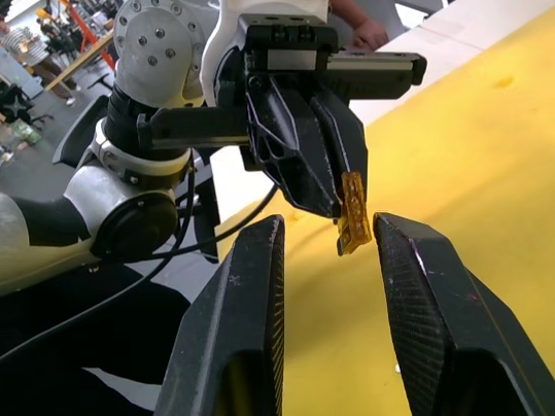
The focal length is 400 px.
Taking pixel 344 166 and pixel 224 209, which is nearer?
pixel 344 166

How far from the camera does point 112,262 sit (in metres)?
0.316

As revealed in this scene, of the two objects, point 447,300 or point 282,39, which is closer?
point 447,300

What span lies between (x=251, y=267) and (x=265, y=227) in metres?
0.016

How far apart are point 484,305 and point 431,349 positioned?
0.011 m

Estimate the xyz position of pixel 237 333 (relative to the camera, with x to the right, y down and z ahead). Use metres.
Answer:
(-0.006, 0.019, 0.061)

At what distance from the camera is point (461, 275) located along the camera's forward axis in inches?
2.65

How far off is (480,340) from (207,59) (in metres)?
0.172

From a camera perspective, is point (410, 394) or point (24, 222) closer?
point (410, 394)

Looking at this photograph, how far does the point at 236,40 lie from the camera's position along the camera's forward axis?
0.171m

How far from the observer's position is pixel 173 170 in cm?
30.1

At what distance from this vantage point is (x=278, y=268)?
75 millimetres

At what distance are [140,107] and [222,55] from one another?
0.099 metres

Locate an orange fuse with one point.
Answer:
(353,211)

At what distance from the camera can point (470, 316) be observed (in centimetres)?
6.1

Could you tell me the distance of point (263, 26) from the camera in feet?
0.509

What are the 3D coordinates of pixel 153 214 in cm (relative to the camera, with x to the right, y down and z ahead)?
(-9.0, 0.5, 30.2)

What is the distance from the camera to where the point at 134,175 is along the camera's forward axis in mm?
288
